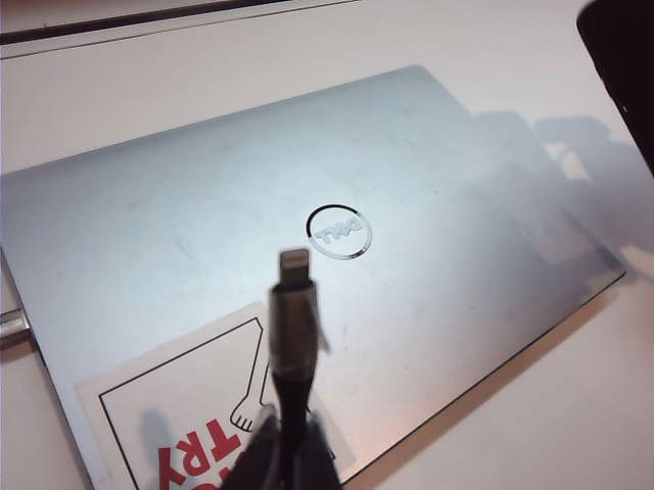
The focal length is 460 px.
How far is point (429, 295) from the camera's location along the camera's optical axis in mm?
267

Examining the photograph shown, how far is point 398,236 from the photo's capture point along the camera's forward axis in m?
0.29

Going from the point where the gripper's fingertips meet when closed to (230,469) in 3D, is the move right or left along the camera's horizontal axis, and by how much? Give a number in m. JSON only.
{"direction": "left", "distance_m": 0.036}

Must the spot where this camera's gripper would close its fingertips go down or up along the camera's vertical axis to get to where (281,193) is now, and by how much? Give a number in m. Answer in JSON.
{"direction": "up", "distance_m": 0.071}

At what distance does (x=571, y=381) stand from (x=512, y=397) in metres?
0.04

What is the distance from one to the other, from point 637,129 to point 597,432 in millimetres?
178

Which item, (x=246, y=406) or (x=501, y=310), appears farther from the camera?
(x=501, y=310)

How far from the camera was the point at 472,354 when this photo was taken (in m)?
0.25

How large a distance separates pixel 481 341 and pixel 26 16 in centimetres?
41.1

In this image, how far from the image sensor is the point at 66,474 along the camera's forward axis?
20.2cm

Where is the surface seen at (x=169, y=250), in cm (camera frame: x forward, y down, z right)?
(25.0, 0.2, -8.9)

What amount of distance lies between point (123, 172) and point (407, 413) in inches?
8.16

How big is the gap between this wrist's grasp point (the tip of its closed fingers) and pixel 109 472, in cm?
13.5

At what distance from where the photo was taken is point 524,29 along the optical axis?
0.51m

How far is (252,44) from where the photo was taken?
0.40 m

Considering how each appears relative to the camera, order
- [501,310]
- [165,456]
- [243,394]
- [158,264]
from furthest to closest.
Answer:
1. [501,310]
2. [158,264]
3. [243,394]
4. [165,456]

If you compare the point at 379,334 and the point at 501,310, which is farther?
the point at 501,310

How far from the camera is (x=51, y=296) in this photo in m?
0.22

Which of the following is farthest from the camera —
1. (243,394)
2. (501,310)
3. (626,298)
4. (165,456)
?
(626,298)

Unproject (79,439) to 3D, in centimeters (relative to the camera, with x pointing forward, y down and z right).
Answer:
(19.3, 8.0, -10.6)

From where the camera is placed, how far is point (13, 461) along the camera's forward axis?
0.658 ft

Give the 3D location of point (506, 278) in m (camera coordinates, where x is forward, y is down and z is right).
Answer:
(0.286, 0.020, 0.105)

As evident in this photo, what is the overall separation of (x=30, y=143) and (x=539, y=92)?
0.42 metres

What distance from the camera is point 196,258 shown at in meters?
0.25

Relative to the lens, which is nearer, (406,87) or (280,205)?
(280,205)

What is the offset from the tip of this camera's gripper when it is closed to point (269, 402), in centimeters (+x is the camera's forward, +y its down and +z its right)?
(12.2, 3.5, -2.2)

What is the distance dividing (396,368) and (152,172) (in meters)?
0.18
